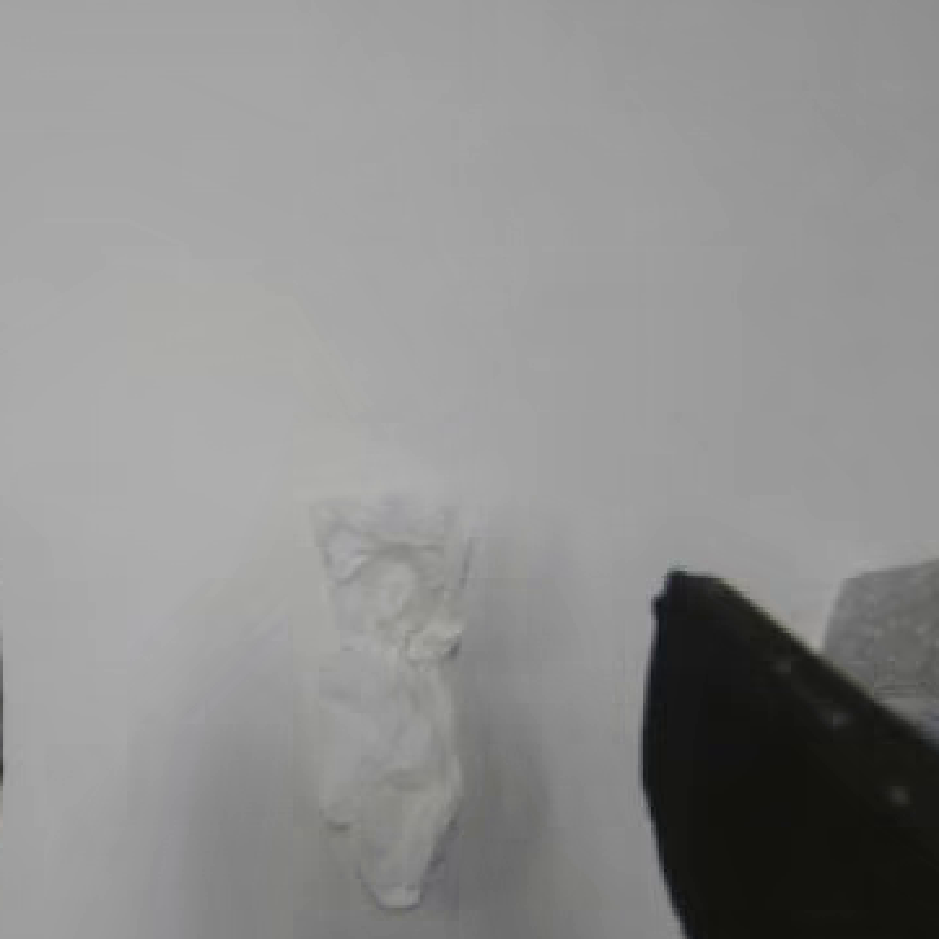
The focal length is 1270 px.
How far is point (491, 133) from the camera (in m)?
0.410
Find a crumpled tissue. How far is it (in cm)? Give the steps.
Position in the image: (392, 693)
Endpoints: (392, 499), (392, 909)
Size in pixels = 909 - 499 = 410 px
Physical size: about 10.5 cm
Depth = focal length * physical size / size in pixels = 1270 * 10.5 / 410 = 32.5 cm
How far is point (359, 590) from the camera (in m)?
0.346
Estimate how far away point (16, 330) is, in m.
0.388
